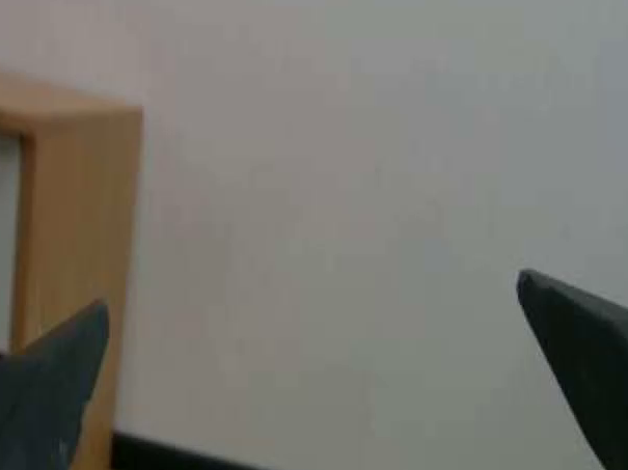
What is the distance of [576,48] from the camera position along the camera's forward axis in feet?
2.413

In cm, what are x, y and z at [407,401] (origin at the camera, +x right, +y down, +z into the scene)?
(14.9, 20.2, 82.0)

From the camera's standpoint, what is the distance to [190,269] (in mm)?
767

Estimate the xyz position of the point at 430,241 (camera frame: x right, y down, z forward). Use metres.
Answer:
(0.173, 0.008, 0.775)

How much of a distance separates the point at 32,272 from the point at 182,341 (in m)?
0.382

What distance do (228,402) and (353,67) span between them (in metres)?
0.437

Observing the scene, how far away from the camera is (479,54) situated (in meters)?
0.731

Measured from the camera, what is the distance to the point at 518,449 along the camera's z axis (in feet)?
2.767

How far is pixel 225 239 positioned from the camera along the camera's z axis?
0.761 m

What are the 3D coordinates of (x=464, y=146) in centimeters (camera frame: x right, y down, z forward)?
(21.7, -9.6, 75.3)

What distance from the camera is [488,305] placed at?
2.614ft

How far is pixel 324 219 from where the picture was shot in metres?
0.762

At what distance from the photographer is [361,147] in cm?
74.7

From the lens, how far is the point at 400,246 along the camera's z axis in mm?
775

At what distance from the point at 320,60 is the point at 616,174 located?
0.452 m

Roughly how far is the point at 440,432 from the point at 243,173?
44.8 centimetres

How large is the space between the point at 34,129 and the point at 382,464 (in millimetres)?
661

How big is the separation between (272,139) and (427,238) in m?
0.258
